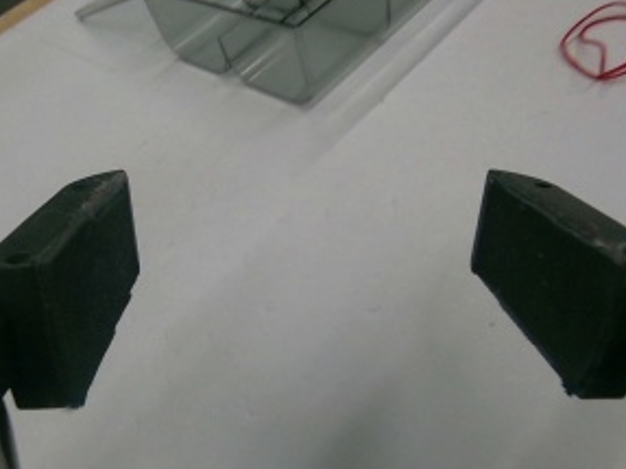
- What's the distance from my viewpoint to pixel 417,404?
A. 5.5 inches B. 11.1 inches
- A
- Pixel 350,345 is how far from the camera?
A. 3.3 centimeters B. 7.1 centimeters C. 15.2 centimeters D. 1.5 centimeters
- C
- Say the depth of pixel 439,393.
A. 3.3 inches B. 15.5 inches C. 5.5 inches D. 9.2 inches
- C
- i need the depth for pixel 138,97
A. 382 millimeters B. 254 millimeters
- B
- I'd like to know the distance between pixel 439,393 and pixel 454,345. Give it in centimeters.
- 1.6 centimeters
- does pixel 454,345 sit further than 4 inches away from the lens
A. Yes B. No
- A
